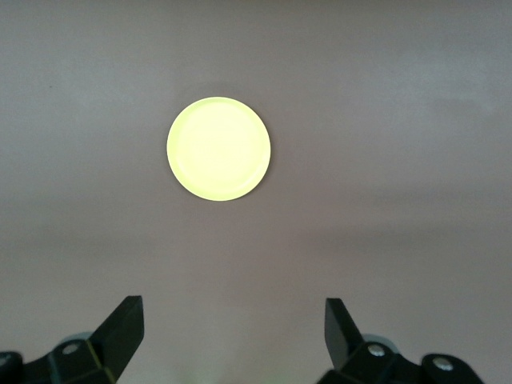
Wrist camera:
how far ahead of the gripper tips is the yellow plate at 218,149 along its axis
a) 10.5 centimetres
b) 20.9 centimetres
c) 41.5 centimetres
c
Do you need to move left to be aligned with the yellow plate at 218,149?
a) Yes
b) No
a
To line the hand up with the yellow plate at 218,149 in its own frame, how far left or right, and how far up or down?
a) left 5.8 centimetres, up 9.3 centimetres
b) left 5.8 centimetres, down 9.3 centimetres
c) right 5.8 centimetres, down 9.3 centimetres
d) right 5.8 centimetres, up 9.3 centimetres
a
